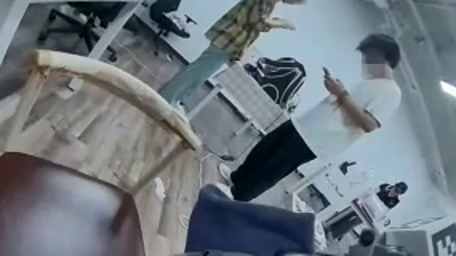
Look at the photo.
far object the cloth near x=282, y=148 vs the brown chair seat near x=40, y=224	The cloth
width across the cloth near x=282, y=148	32 cm
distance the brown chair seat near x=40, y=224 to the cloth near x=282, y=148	154 cm
